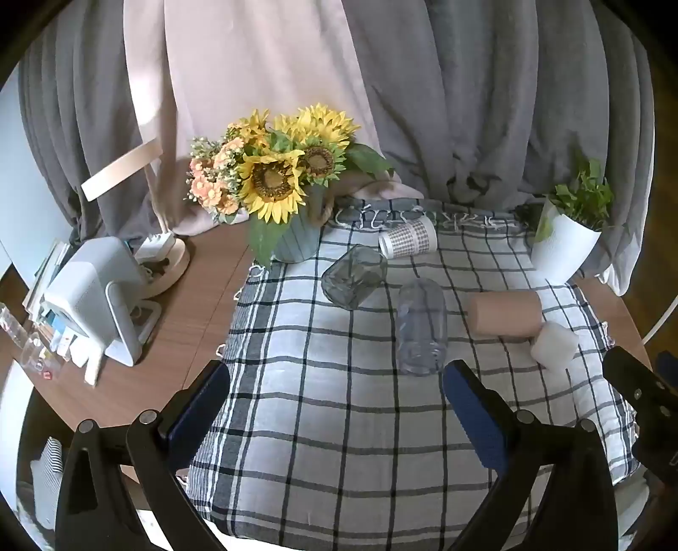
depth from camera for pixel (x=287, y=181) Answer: Around 287 millimeters
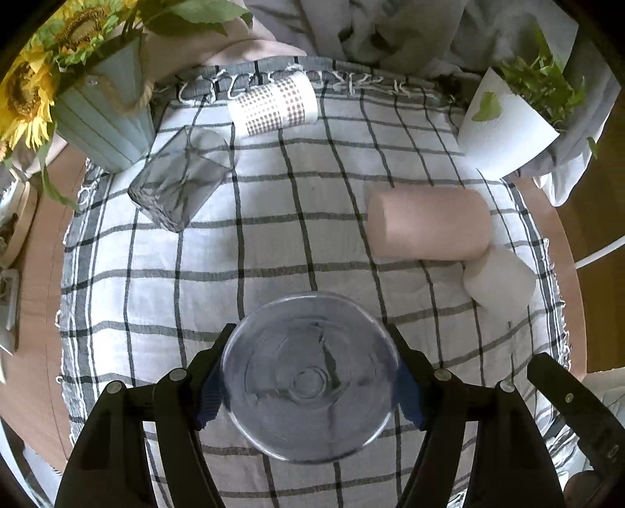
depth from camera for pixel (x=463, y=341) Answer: Around 205 millimeters
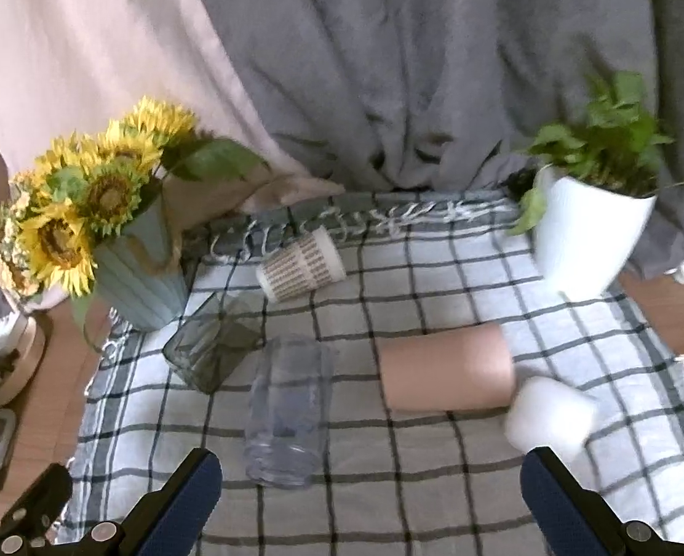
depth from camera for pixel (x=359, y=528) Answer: Around 251 millimeters
